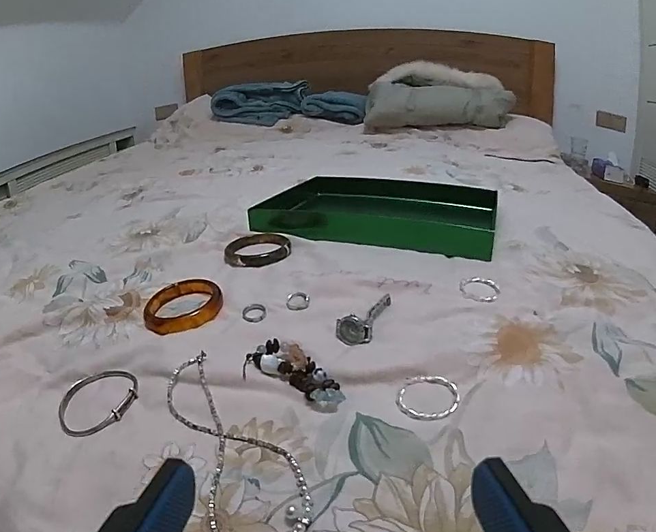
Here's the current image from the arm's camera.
Q: The spot at (561, 421) and the spot at (31, 236): how much farther off is the second one? Reply in plain English.
A: Roughly 45.9 cm farther from the camera.
Q: Quick one: depth of the spot at (69, 456)? Reply in plain English.
A: That's 20.9 cm.
Q: Based on this photo, what's the distance between the spot at (261, 128) and the spot at (226, 501)? Reply in plain English.
A: approx 164.9 cm
Q: The spot at (226, 501) and the spot at (96, 387): which one is nearer to the camera? Reply in plain English.
A: The nearer one is the spot at (226, 501).
